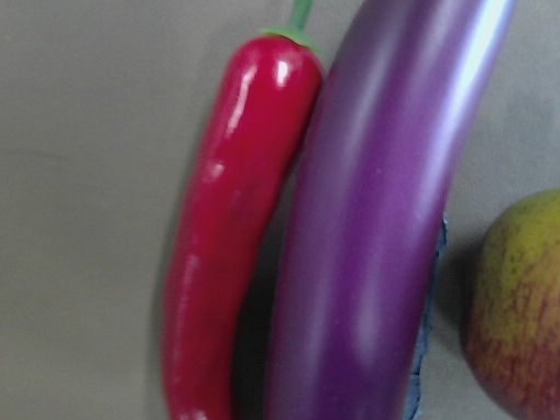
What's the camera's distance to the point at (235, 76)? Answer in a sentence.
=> Measured from the camera, the point at (235, 76) is 155 millimeters away.
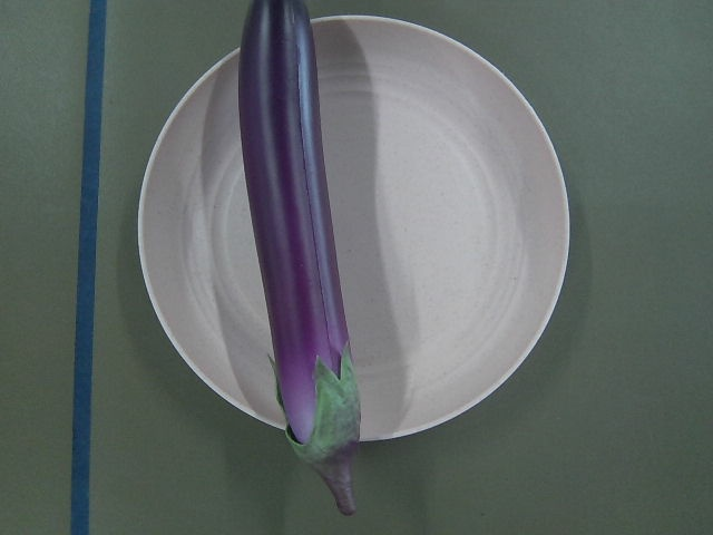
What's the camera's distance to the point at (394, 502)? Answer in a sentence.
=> Measured from the camera, the point at (394, 502) is 286 millimeters away.
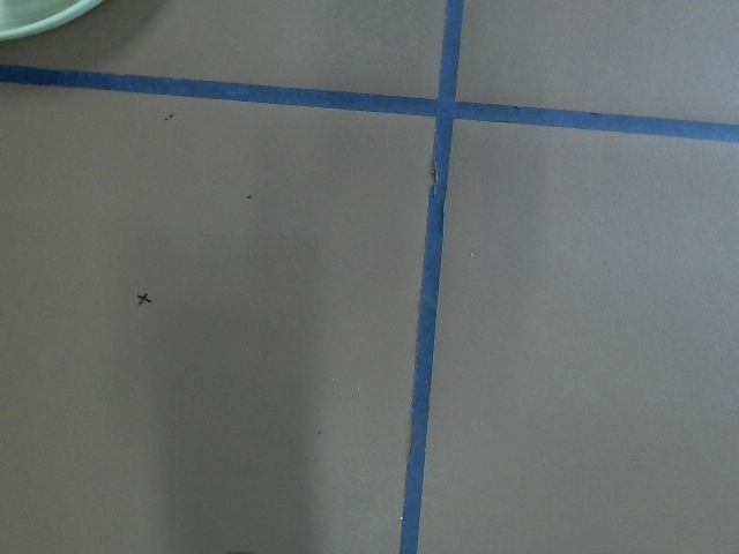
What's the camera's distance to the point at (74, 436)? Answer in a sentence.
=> Measured from the camera, the point at (74, 436) is 314 millimeters away.
